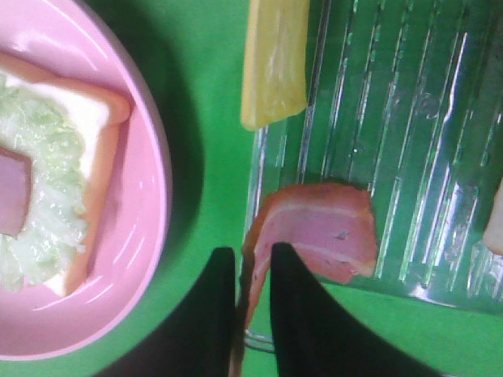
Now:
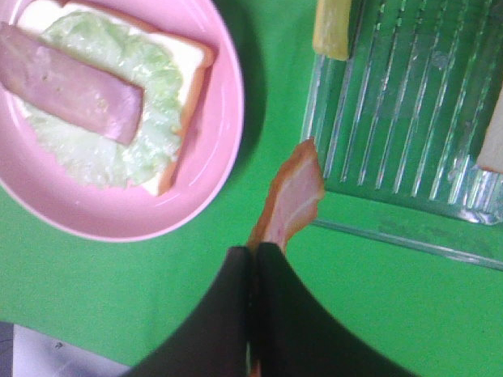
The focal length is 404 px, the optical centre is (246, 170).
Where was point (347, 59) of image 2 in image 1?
[305, 108]
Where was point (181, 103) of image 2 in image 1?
[85, 176]
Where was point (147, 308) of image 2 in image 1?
out of view
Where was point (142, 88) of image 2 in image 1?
[30, 159]
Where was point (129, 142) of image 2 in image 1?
[18, 231]
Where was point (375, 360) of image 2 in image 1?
on the gripper
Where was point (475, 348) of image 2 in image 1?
out of view
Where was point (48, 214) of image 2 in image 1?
out of view
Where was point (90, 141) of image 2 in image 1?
out of view
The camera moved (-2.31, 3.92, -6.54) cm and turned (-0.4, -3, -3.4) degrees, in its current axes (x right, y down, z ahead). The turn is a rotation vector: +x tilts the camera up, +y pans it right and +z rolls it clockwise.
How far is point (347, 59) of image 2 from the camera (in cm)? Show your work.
In image 1: (305, 108)
Lens distortion: small
Corrected for the turn = (305, 108) rotated by (0.4, 3, 3.4) degrees = (331, 109)
Parallax in y = 109 − 59 = 50 px
Pixels from centre = 109 − 170 = -61 px
Depth = (focal length × move down − pixels from centre × move ahead) / parallax = (404 × 3.92 − (-61) × (-6.54)) / 50 = (1583.68 − 398.94) / 50 = 1184.74 / 50 = 23.7 cm
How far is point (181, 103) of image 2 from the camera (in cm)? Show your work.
In image 1: (85, 176)
Lens distortion: small
Corrected for the turn = (85, 176) rotated by (0.4, 3, 3.4) degrees = (109, 164)
Parallax in x = 109 − 181 = -72 px
Pixels from centre = 109 − 246 = -137 px
Depth = (focal length × move right − pixels from centre × move ahead) / parallax = (404 × (-2.31) − (-137) × (-6.54)) / (-72) = (-933.24 − 895.98) / (-72) = -1829.22 / (-72) = 25.4 cm
